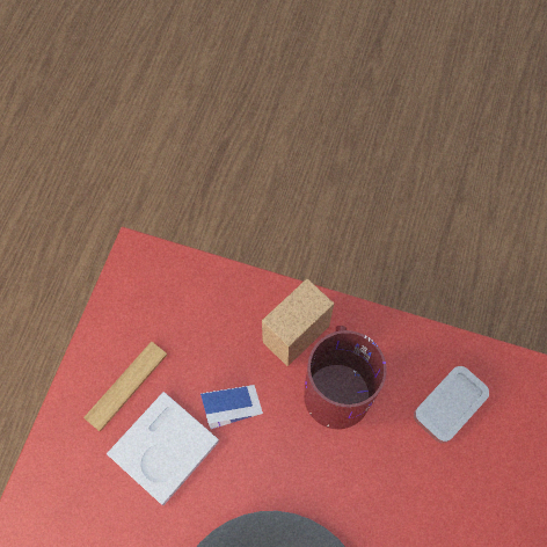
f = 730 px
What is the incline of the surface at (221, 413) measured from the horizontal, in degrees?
29
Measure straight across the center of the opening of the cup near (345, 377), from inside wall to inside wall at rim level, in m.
0.08
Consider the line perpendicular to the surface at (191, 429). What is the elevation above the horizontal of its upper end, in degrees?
90
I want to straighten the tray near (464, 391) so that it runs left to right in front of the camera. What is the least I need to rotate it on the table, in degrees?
45
